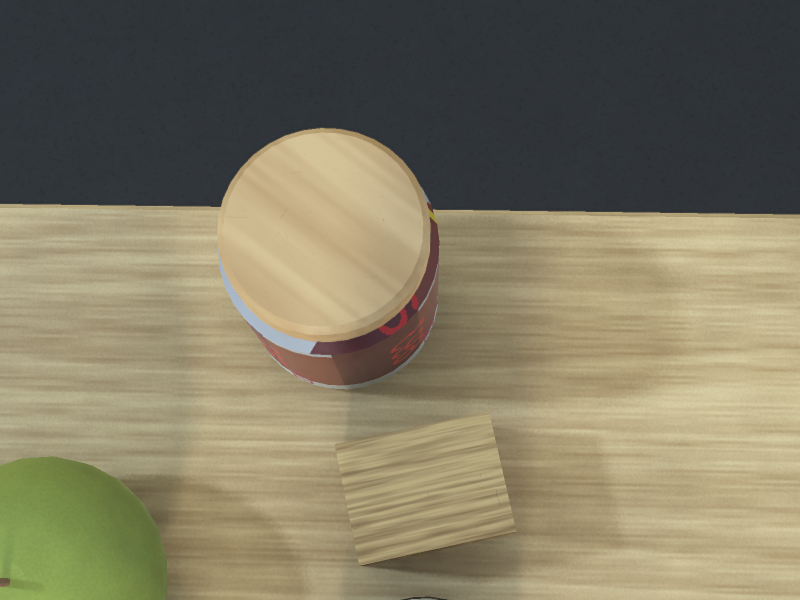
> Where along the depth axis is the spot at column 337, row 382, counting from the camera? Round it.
17in
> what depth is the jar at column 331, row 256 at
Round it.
14in
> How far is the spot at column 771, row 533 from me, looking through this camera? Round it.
17in
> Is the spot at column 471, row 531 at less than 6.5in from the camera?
no
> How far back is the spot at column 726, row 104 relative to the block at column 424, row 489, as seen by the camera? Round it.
28in
